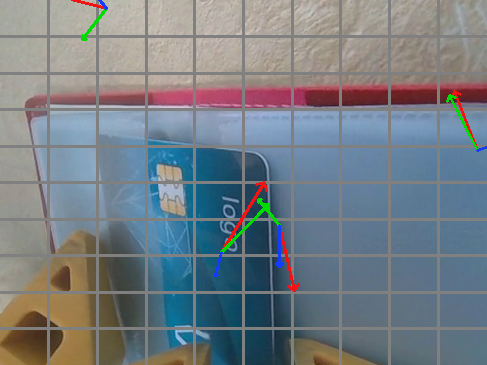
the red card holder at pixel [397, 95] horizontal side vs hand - right
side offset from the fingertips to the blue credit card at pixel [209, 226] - left by 0.3 in
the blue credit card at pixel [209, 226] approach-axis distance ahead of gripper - 0.4 in
